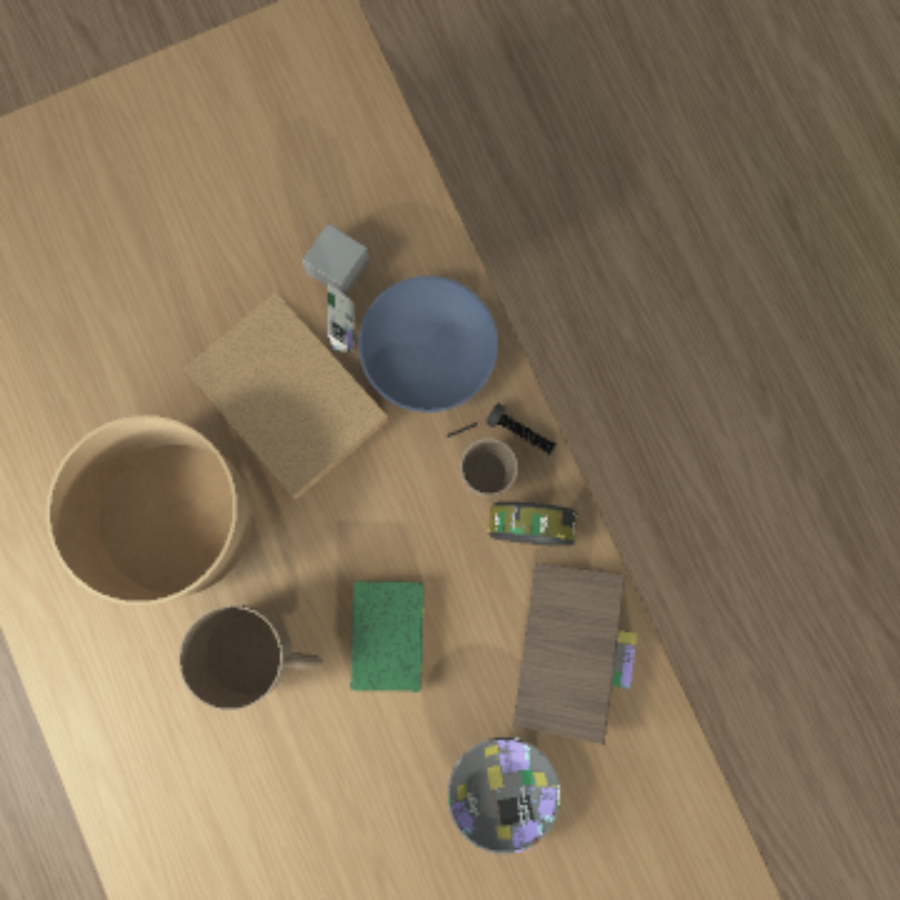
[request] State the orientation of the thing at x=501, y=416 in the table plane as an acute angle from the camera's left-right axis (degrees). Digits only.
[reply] 31
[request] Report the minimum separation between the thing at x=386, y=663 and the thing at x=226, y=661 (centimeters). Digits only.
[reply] 3.1
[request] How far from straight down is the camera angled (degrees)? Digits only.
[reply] 7
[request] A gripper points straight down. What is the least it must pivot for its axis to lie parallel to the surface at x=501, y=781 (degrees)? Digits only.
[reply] 90
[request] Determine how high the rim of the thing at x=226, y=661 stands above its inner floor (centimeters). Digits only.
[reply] 9.9
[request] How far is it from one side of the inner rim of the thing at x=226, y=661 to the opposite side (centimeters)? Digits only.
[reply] 9.0
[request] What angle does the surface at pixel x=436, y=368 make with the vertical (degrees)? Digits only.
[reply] 89
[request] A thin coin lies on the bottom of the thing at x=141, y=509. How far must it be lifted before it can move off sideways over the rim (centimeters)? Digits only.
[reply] 12.6
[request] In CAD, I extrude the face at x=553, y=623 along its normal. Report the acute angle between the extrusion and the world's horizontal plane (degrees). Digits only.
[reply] 64
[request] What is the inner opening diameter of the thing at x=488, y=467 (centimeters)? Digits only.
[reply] 5.1
